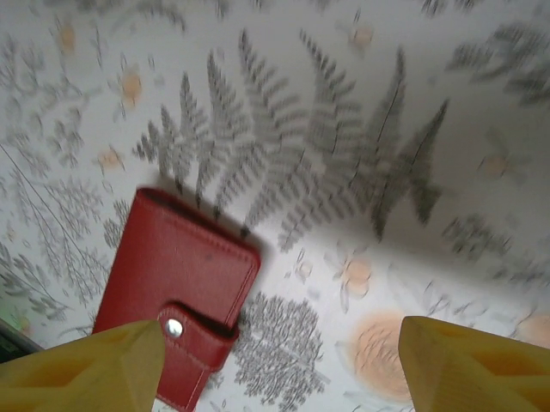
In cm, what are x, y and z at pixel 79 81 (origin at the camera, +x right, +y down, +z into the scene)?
(-11.9, -7.4, 19.9)

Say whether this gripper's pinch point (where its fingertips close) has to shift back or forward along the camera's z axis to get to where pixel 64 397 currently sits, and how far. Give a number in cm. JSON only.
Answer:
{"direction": "back", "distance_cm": 3.6}

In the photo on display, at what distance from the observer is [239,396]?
0.181m

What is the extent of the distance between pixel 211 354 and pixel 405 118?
0.461 ft

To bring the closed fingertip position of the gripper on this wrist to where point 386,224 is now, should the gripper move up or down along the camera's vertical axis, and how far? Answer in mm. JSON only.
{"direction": "up", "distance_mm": 28}

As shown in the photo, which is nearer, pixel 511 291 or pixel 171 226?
pixel 511 291

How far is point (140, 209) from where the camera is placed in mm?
167

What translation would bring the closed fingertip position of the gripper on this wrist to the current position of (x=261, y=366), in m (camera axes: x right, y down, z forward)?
(-0.009, 0.048, 0.080)

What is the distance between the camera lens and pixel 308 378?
0.539 ft

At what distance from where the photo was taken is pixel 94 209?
206mm

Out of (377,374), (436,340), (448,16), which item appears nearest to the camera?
(436,340)

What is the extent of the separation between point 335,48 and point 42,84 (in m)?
0.187

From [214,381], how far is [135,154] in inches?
5.30

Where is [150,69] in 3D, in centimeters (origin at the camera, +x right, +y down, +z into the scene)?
(-6.8, -7.4, 17.9)

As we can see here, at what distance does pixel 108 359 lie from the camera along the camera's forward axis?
0.227 feet

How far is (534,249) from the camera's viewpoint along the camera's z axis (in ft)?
0.408

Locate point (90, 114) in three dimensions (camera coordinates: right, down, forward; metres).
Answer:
(-0.112, -0.054, 0.199)

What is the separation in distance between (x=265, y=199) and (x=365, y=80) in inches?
2.72

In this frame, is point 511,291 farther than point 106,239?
No

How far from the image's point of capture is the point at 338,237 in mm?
151

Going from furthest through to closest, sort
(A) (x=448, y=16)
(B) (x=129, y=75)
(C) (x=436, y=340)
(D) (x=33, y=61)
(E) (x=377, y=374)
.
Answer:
(D) (x=33, y=61), (B) (x=129, y=75), (E) (x=377, y=374), (A) (x=448, y=16), (C) (x=436, y=340)

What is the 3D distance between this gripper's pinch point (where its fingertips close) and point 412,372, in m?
0.035

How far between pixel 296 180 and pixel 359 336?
77 mm

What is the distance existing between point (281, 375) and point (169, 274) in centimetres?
7.6

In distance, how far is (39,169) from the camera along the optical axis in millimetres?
220

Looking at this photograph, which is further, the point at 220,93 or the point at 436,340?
the point at 220,93

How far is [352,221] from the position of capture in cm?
14.8
